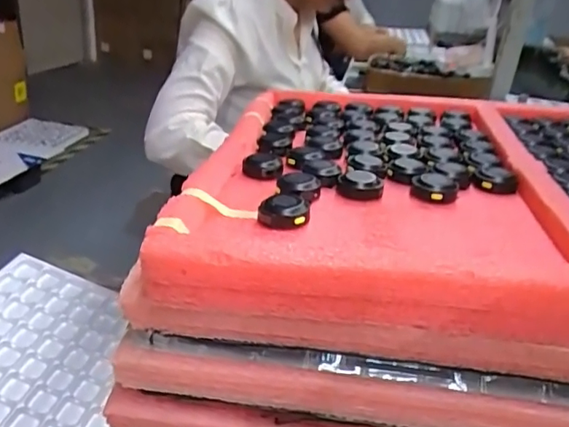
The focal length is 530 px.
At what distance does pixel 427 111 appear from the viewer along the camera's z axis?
1.668ft

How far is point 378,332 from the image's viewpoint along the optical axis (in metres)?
0.260

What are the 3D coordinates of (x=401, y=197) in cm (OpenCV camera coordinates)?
(8.0, -1.1, 36.3)

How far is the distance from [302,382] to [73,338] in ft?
2.278

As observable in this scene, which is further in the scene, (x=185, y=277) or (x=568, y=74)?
(x=568, y=74)

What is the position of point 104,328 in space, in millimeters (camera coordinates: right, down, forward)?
(-308, 197, 908)

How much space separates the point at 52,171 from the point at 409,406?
109.02 inches

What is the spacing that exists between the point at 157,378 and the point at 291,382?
7.5cm

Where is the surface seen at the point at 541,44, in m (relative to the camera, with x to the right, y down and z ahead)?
(0.908, -0.595, 1.871)

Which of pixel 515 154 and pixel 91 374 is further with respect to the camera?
pixel 91 374

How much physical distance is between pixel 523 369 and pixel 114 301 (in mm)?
820

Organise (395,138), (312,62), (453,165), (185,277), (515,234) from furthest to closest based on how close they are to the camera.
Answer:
(312,62) > (395,138) > (453,165) > (515,234) > (185,277)

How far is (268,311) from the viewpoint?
263mm

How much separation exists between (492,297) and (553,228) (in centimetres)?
8.6

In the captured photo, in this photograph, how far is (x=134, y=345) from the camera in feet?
0.984

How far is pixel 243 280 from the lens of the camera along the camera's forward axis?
0.830 ft

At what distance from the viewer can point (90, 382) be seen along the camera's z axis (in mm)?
816

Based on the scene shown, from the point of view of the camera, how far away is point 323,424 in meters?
0.287

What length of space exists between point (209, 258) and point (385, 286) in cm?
8.3

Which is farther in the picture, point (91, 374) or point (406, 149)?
point (91, 374)

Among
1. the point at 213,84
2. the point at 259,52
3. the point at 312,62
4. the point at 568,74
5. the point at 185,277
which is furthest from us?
the point at 568,74

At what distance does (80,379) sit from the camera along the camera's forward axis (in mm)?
819

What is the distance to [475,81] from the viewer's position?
1.253 meters
